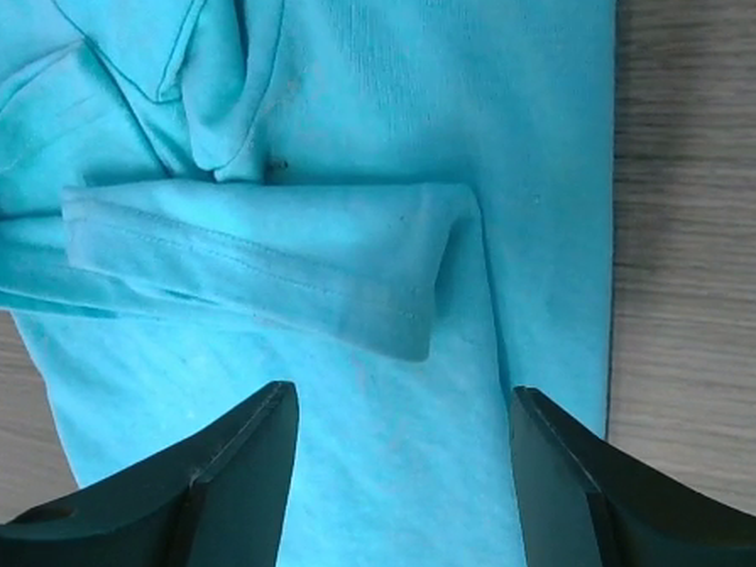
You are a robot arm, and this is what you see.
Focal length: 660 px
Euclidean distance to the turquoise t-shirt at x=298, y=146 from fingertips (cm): 7.3
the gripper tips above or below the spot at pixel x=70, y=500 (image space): above
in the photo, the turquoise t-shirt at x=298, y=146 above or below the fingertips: above
